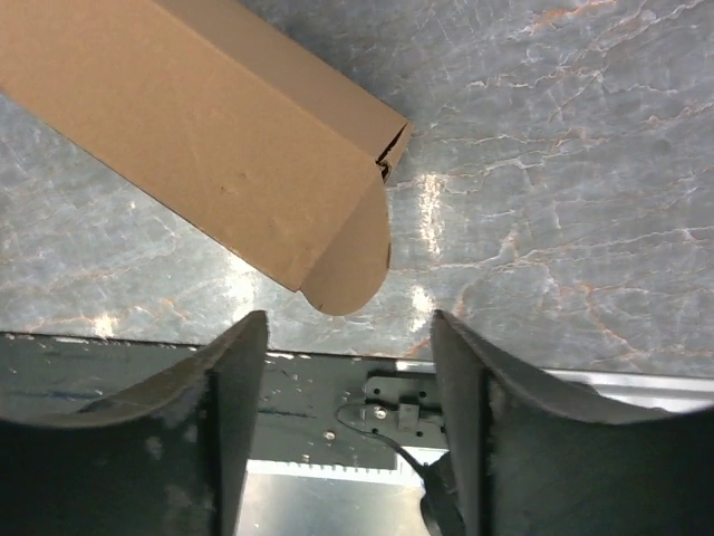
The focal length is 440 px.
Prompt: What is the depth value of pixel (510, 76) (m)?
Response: 0.321m

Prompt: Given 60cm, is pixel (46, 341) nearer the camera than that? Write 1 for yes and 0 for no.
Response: 1

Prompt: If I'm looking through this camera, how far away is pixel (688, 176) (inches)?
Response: 13.0in

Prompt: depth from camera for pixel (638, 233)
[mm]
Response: 343mm

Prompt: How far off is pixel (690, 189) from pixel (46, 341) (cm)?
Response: 56.8cm

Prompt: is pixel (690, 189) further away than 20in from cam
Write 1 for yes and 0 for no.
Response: 0

